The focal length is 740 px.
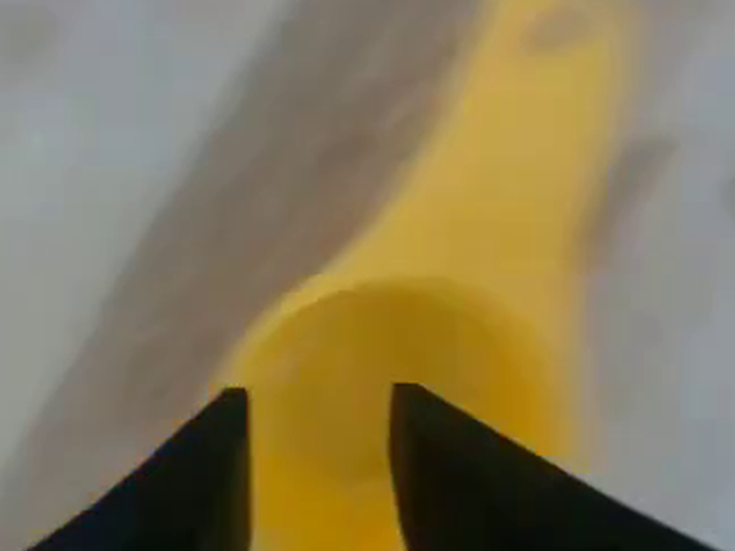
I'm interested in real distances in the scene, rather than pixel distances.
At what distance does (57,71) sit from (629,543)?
0.166 meters

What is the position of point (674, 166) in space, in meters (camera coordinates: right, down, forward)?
(0.075, -0.027, 0.196)

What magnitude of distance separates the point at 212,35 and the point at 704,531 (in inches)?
7.31

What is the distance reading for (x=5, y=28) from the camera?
0.172 m

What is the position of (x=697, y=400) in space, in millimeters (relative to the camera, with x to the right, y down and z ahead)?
(85, 33, 207)

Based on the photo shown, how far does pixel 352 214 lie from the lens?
189 millimetres

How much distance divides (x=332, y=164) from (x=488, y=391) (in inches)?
2.77

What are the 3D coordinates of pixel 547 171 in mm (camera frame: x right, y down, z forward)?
(44, -26, 192)

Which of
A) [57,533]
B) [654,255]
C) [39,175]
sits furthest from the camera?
[654,255]

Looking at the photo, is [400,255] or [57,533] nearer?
[57,533]

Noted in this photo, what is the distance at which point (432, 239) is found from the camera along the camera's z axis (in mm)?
188

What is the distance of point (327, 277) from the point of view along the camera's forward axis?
0.619ft

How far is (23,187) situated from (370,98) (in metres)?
0.091

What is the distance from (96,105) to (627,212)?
0.136 metres

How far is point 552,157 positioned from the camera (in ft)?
0.630

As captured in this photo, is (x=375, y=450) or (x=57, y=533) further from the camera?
(x=375, y=450)

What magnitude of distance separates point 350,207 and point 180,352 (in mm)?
59

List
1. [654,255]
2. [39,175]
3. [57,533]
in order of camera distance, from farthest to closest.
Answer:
[654,255] > [39,175] > [57,533]

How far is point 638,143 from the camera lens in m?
0.194

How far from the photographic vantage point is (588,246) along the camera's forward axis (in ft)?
0.646

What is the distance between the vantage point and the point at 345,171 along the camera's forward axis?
18.7 centimetres

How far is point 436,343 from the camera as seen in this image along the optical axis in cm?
18.9

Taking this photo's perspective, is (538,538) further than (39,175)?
No
